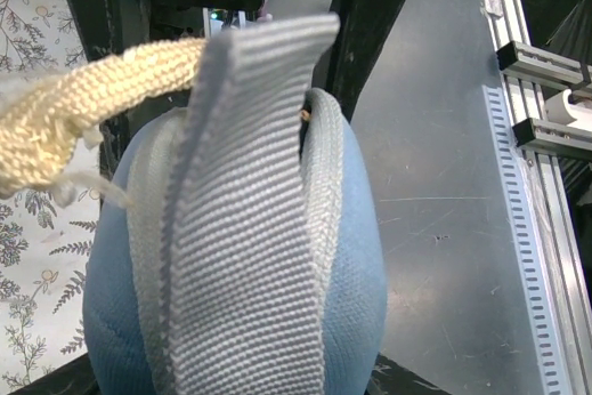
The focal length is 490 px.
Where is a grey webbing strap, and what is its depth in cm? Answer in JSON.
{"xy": [242, 295], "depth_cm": 6.5}
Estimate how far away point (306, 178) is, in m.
0.075
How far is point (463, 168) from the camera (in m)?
0.579
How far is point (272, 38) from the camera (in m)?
0.061
